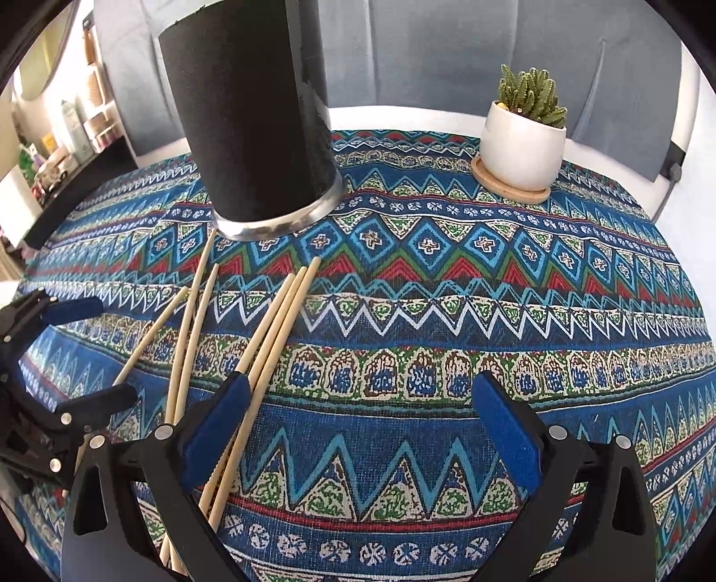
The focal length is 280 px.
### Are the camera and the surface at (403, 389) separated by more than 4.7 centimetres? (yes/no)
yes

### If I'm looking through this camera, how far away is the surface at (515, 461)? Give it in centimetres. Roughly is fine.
about 7 centimetres

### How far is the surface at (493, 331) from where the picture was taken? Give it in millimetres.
about 131 millimetres

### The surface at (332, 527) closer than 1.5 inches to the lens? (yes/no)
no

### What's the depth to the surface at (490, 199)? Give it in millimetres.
about 204 millimetres

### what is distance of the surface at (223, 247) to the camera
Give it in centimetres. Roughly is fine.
about 18 centimetres

